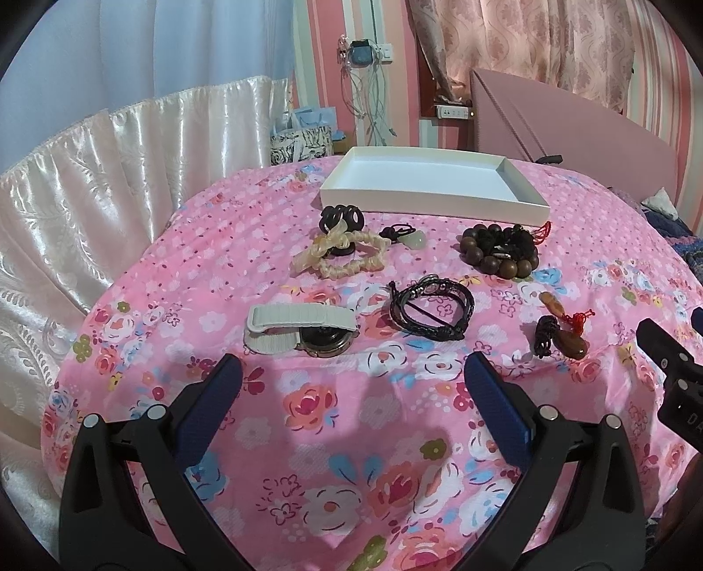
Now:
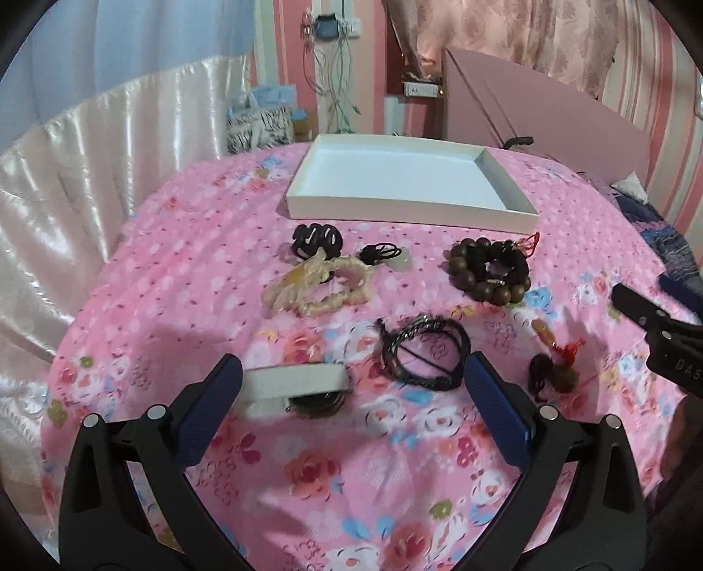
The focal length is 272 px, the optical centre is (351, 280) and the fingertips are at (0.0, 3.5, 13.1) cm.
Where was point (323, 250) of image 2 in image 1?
[344, 222]
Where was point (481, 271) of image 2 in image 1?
[490, 248]
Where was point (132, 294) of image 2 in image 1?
[176, 260]
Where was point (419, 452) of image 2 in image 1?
[416, 391]
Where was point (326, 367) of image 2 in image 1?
[336, 308]
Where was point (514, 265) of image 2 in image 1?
[521, 242]
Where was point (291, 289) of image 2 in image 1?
[313, 248]
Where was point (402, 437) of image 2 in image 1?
[401, 377]
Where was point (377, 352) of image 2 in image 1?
[386, 307]
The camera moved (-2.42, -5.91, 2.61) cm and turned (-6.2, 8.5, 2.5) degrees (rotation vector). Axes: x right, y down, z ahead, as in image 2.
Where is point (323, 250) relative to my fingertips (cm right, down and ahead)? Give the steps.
In image 1: (344, 222)
Lens distortion: small
Corrected for the turn = (344, 222) rotated by (6.2, -8.5, -2.5) degrees = (299, 190)
Shift in y = 190 - 250 = -60 px
Pixels from centre = 190 - 280 = -90 px
Depth = (focal length × move down - pixels from centre × move ahead) / shift = (272 × (-5.91) - (-90) × 2.61) / (-60) = (-1607.52 - (-234.9)) / (-60) = -1372.62 / (-60) = 22.9 cm
Right of the camera = (x - centre x) × depth / focal length = (323 - 351) × 22.9 / 272 = -2.4 cm
Down from the camera = (y - centre y) × depth / focal length = (250 - 280) × 22.9 / 272 = -2.5 cm
Offset = (right, down, depth) - fingertips = (-2.4, -2.5, 22.9) - (0.0, 3.5, 13.1) = (-2.4, -6.0, 9.8) cm
Between the fingers? no
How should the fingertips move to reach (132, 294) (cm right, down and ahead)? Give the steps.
In image 1: (176, 260)
Lens distortion: too large to triangulate
Depth ≈ 22.0 cm
Right of the camera ≈ -23.3 cm
Down from the camera ≈ 1.6 cm
Offset = (right, down, depth) - fingertips = (-23.3, 1.6, 22.0) - (0.0, 3.5, 13.1) = (-23.3, -1.9, 8.9) cm
Between the fingers? no
